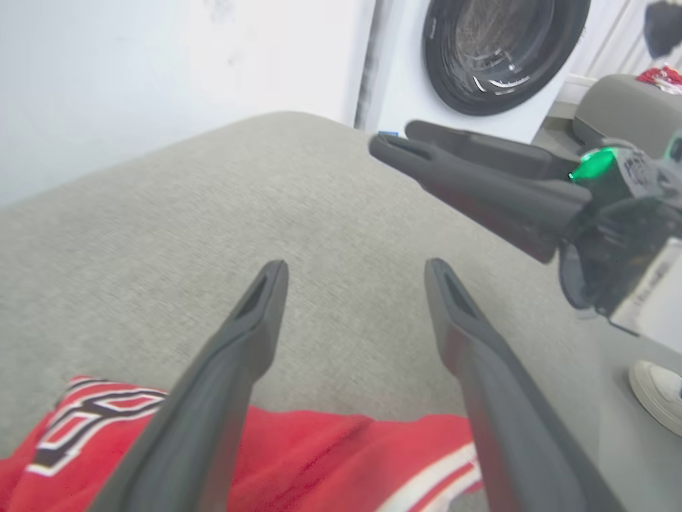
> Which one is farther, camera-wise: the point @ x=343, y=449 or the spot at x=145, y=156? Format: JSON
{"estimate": "spot at x=145, y=156"}
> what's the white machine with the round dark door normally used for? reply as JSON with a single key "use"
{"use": "washing clothes"}
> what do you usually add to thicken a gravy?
Flour or cornstarch
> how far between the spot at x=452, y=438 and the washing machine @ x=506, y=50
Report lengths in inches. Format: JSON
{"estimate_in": 43}
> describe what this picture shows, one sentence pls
A robot gripper is over a grey surface with a red, white and black piece of fabric on it, while another robot arm reaches in from the right and a front-loading laundry machine stands behind.
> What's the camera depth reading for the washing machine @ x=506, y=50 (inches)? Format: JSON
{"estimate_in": 36}
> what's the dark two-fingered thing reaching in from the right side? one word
gripper
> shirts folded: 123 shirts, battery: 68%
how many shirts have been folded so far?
123 shirts have been folded so far.
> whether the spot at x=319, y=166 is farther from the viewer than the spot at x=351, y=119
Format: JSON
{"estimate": false}
